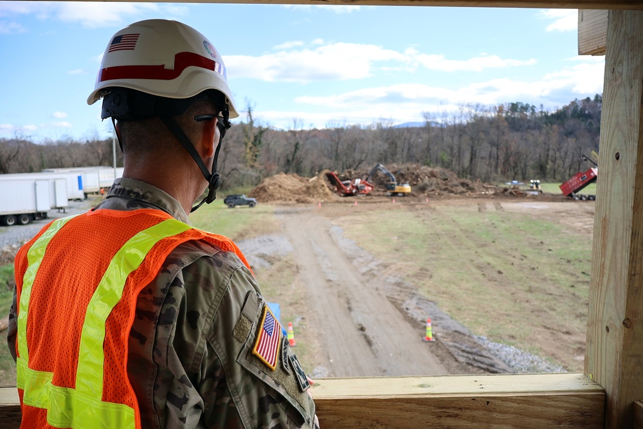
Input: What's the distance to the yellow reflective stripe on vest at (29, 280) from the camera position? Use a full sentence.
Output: Looking through the camera, the yellow reflective stripe on vest at (29, 280) is about 1.29 meters away.
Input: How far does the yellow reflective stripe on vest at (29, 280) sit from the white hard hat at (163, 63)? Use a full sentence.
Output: The vector from the white hard hat at (163, 63) to the yellow reflective stripe on vest at (29, 280) has a length of 0.53 meters.
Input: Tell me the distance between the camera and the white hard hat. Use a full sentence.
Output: Measured from the camera, the white hard hat is 1.31 meters away.
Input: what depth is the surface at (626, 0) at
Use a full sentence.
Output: Seen from the camera, the surface at (626, 0) lies at a depth of 1.38 meters.
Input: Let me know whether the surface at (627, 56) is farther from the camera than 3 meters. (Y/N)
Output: N
